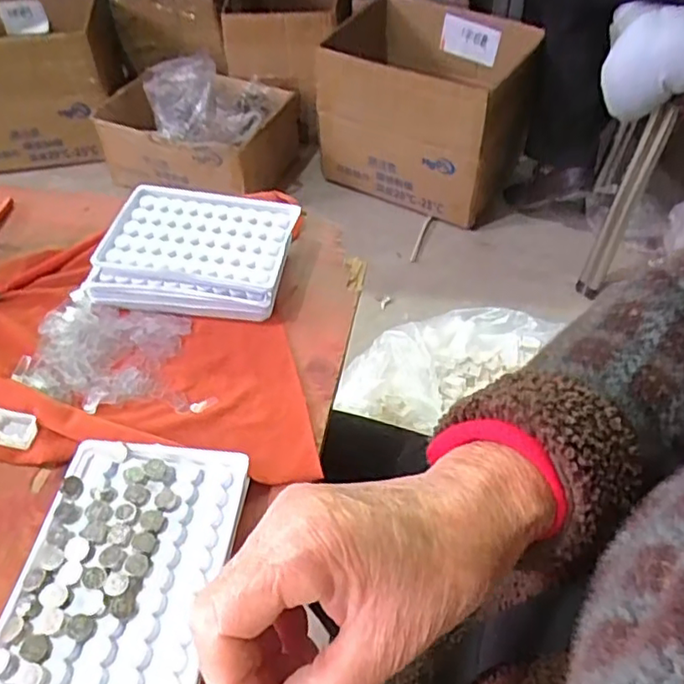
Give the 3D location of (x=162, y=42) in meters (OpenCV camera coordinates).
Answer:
(-0.471, -0.786, 1.667)

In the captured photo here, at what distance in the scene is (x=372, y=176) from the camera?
1.404 meters

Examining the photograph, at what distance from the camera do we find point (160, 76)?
1415mm

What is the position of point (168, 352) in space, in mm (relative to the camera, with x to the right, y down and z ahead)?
(-117, 7, 420)

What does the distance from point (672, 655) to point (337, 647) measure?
0.340 ft

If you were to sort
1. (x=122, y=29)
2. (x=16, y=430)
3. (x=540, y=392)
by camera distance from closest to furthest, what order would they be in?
1. (x=540, y=392)
2. (x=16, y=430)
3. (x=122, y=29)

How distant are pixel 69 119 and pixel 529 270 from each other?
117.0 centimetres

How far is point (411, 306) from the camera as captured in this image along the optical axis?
1186 mm

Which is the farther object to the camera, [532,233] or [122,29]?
[122,29]

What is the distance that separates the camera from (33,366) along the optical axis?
40.3 cm

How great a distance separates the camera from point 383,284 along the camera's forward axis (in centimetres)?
123.6

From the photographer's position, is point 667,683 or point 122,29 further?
point 122,29

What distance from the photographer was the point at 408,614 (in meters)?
0.211

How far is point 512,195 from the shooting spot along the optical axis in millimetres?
1356

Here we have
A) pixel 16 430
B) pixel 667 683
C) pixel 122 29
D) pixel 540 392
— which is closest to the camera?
pixel 667 683

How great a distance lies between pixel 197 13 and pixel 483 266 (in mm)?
1025

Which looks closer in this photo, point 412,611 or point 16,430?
point 412,611

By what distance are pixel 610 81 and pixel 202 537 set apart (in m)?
0.877

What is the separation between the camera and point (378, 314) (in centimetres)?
119.9

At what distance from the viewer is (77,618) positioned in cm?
27.2

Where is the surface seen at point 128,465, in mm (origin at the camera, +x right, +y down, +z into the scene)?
(-115, 67, 332)

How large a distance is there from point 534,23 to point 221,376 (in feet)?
3.664

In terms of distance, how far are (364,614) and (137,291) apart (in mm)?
301
